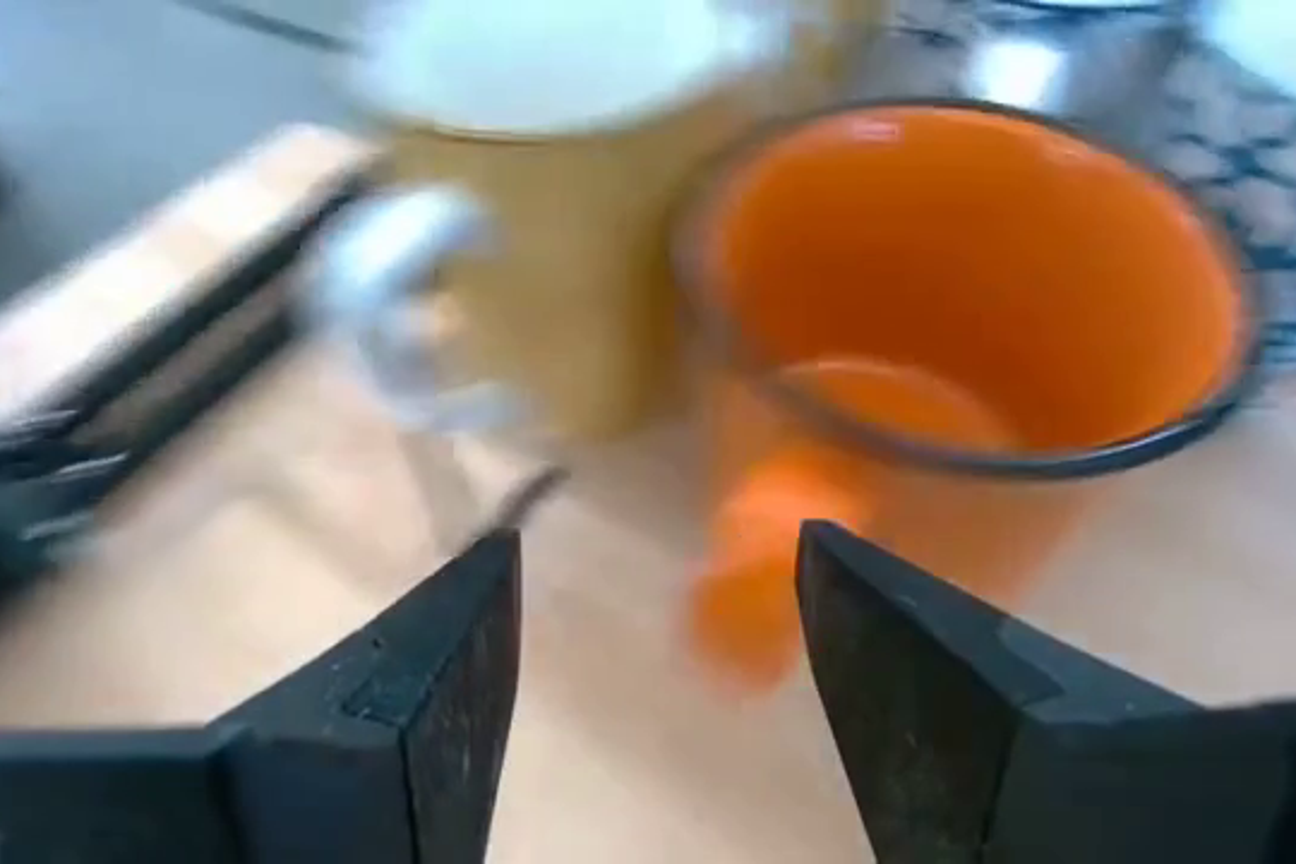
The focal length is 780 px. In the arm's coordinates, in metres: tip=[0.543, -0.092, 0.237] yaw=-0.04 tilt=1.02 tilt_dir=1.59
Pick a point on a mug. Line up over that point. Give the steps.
Mug: at (553, 106)
Spot straight below the gripper: (677, 859)
Error right in the image ≈ -0.016 m
Error up in the image ≈ 0.096 m
Image right, in the arm's axes = (cos(yaw), sin(yaw)) = (cos(-0.04), sin(-0.04)) = (0.999, -0.040)
Image up, in the arm's axes = (-sin(yaw), cos(yaw)) = (0.040, 0.999)
Move = error right × image right + error up × image up = -0.016 × (0.999, -0.040) + 0.096 × (0.040, 0.999) = (-0.012, 0.097) m
Goal = tip + move = (0.543, -0.092) + (-0.012, 0.097) = (0.531, 0.005) m
Length of the move = √((-0.012)² + 0.097²) = 0.098 m
Lined up already (within 0.02 m)? 0.098 ≥ 0.02, so no
